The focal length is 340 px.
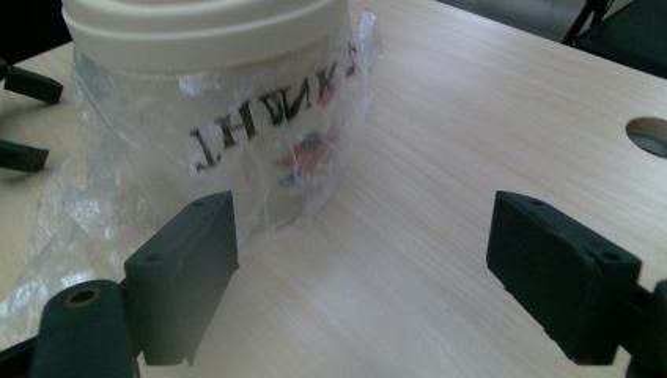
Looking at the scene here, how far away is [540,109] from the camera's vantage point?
0.307m

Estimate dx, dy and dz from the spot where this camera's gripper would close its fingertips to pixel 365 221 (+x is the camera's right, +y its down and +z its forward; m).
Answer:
(0.015, 0.014, 0.130)

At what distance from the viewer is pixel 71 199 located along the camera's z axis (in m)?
0.208

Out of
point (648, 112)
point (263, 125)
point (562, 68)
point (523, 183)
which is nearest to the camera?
point (263, 125)

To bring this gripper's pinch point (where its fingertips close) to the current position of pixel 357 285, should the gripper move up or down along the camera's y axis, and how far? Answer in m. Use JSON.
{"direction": "down", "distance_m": 0.052}

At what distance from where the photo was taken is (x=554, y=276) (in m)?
0.074

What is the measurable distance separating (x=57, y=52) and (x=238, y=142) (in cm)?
40.3

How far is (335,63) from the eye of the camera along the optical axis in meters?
0.174

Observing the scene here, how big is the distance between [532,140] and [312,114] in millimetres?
206

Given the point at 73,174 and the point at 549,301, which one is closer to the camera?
the point at 549,301

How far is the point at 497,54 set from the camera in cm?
36.1

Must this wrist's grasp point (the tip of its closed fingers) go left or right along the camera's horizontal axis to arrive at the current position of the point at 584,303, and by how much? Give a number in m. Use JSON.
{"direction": "right", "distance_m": 0.041}

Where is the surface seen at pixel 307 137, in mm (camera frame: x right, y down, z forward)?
(-13, -29, 188)

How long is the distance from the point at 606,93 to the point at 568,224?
0.328 meters

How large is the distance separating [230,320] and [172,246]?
15.4cm

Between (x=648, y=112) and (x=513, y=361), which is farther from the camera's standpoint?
(x=648, y=112)

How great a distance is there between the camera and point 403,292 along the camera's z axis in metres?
0.211

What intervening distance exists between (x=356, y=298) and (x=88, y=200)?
17.2 cm

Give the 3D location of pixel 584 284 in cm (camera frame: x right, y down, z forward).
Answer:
(5.0, 1.9, 6.7)

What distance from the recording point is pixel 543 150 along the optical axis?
0.277 meters

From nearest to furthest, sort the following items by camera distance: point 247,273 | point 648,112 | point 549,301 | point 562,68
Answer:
point 549,301, point 247,273, point 648,112, point 562,68

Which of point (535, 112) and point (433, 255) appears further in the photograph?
point (535, 112)

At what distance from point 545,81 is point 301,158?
0.279 metres

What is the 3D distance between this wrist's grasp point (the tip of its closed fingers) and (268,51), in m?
0.078

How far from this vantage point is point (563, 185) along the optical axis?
255mm

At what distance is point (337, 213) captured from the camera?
0.248 metres

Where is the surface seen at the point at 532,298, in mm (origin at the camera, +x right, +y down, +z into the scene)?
(48, 26, 81)
